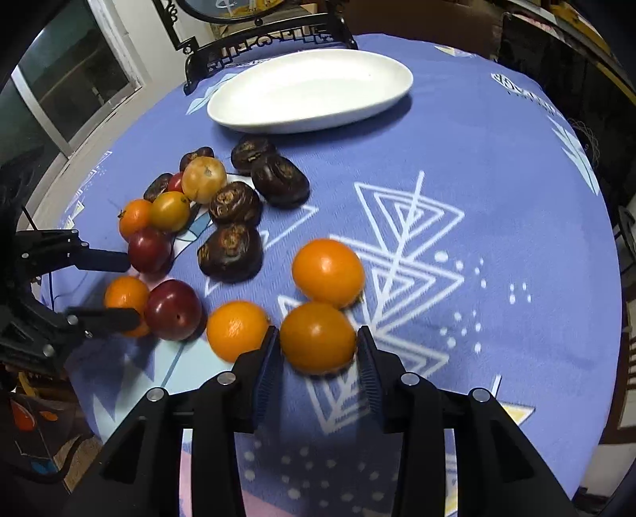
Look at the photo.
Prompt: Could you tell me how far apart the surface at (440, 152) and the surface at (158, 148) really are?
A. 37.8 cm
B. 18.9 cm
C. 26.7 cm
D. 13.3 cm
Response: A

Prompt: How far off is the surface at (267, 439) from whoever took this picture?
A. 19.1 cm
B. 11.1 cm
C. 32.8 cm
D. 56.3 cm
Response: B

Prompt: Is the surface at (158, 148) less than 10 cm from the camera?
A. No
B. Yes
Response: A

